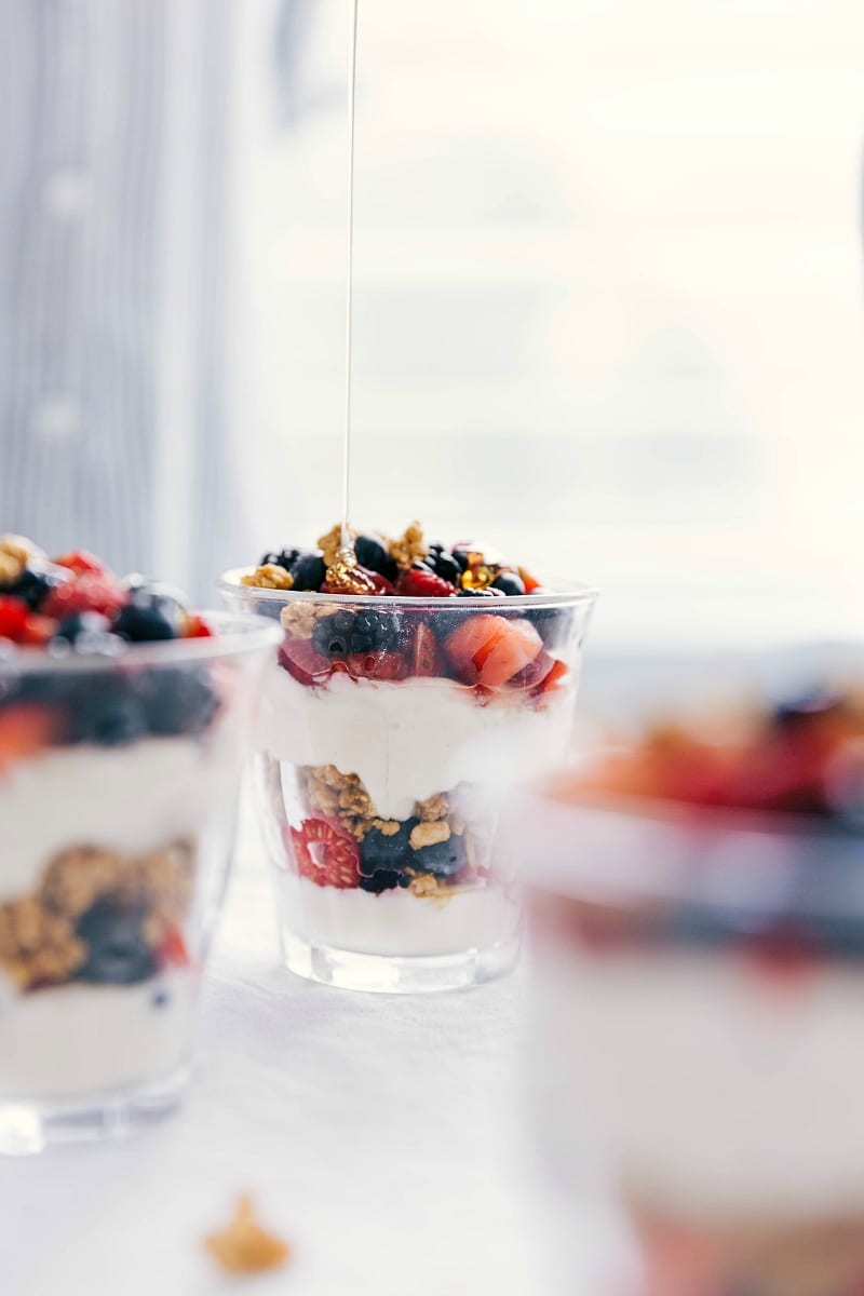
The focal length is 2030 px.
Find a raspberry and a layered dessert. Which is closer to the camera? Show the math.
Raspberry: pixel (85, 597), depth ≈ 38.7 cm
Layered dessert: pixel (402, 733), depth ≈ 45.0 cm
Comparison: 38.7 < 45.0
Answer: raspberry
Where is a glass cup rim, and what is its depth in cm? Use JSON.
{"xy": [406, 601], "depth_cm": 44.3}
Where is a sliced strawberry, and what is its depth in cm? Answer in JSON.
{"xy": [491, 648], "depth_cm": 44.6}
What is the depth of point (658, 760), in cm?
32.2
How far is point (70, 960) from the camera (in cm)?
37.0
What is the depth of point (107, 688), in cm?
36.4
